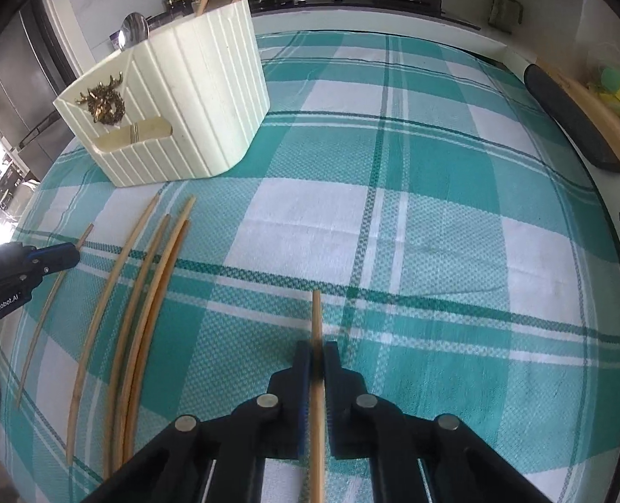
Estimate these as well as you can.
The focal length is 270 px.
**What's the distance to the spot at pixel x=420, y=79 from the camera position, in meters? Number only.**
0.267

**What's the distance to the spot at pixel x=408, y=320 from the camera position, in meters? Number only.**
0.130

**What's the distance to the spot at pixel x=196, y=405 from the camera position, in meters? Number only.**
0.116

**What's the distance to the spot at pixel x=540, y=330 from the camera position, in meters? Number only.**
0.113

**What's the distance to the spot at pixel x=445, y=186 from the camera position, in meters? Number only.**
0.172

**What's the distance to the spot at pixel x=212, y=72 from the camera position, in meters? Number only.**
0.134

